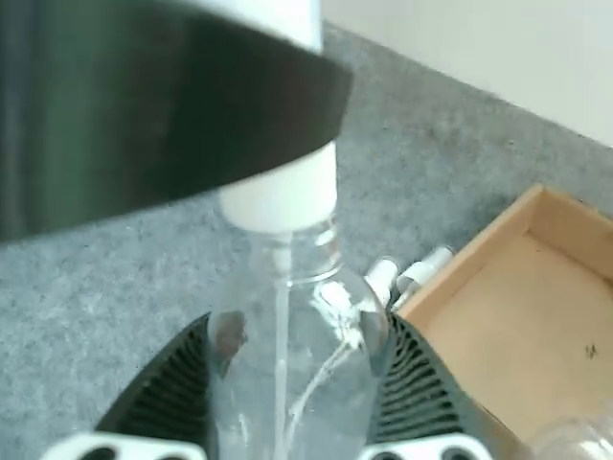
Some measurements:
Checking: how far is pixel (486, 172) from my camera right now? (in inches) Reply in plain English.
In camera coordinates, pixel (486, 172) has a depth of 14.2 in.
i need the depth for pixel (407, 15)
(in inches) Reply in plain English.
Pixel (407, 15) lies at roughly 17.6 in from the camera.
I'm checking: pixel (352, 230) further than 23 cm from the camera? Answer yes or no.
Yes.
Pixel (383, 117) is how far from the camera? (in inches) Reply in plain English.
Relative to the camera, pixel (383, 117) sits at a depth of 16.2 in.
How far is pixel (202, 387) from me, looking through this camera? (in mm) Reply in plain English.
Relative to the camera, pixel (202, 387) sits at a depth of 98 mm.
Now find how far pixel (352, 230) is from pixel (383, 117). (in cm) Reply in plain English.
Pixel (352, 230) lies at a distance from pixel (383, 117) of about 15.0 cm.
